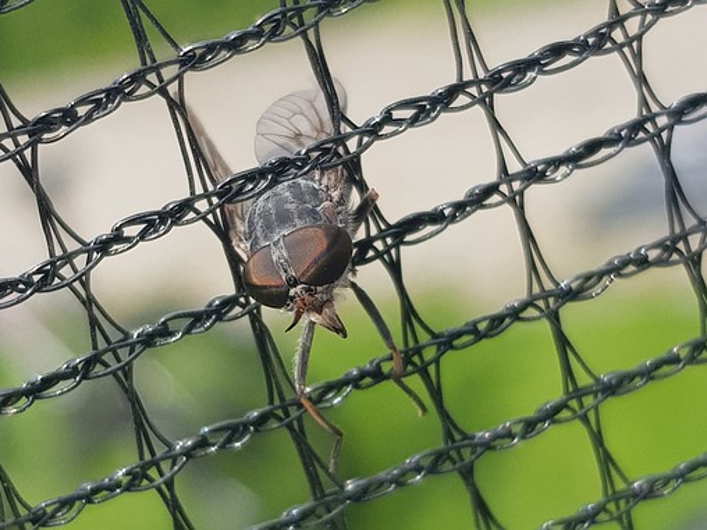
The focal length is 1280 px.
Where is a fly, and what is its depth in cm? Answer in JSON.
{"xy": [301, 237], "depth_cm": 6.9}
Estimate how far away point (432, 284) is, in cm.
9.3
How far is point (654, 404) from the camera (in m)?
0.087
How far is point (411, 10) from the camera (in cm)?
9.5
